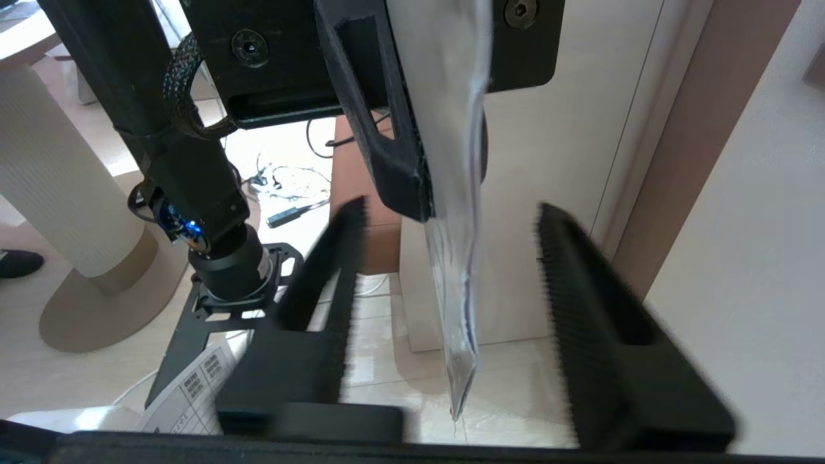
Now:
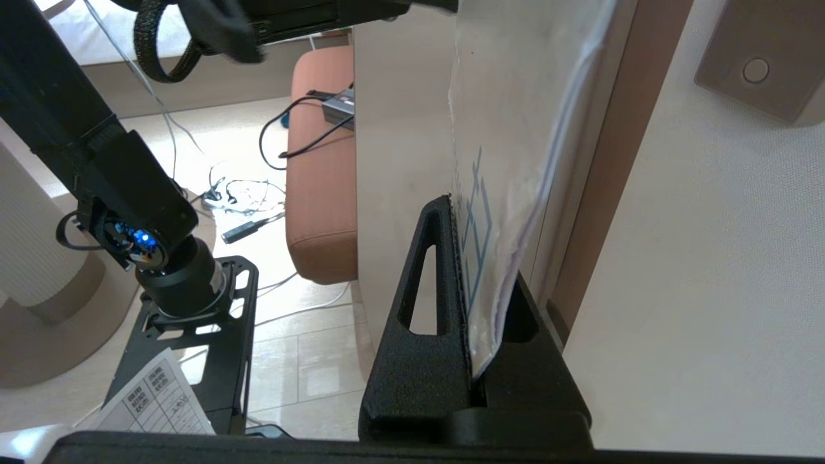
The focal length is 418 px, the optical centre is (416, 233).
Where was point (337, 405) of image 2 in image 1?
[371, 395]
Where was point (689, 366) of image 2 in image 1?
[764, 394]
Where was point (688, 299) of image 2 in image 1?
[769, 322]
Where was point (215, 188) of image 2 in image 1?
[262, 173]
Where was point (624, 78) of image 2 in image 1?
[695, 75]
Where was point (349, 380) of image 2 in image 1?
[384, 371]
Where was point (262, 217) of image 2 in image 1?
[305, 204]
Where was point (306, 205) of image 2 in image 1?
[351, 195]
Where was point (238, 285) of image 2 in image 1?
[284, 272]
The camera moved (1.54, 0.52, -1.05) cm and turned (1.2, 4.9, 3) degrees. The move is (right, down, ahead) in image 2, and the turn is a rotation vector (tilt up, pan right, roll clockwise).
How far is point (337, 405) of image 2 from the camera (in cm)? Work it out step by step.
Same point in image 1: (371, 395)
Lens distortion: small
Corrected for the turn = (371, 395) rotated by (-1.2, -4.9, -3) degrees = (343, 410)
Disparity in x = 343 − 337 = 6 px, too small to triangulate
Estimated depth ≈ 96.9 cm
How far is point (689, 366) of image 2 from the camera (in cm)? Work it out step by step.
Same point in image 1: (764, 394)
Lens distortion: small
Corrected for the turn = (764, 394) rotated by (-1.2, -4.9, -3) degrees = (717, 377)
Disparity in x = 717 − 689 = 28 px
Pixels from centre = 717 − 416 = 301 px
Depth = (focal length × move right − pixels from centre × move ahead) / disparity = (418 × 1.54 − 301 × (-1.05)) / 28 = (643.72 − (-316.05)) / 28 = 959.77 / 28 = 34.3 cm
